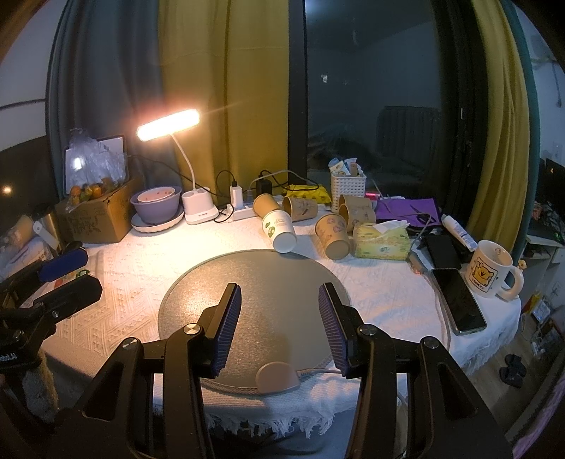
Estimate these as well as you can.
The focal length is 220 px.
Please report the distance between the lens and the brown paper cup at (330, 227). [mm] 447 mm
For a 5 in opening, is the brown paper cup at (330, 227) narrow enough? yep
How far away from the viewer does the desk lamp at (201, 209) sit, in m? 0.636 m
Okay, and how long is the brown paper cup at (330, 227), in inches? 4.0 in
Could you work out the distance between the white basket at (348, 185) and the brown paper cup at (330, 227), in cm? 21.8 cm
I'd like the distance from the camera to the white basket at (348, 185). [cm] 60.0 cm
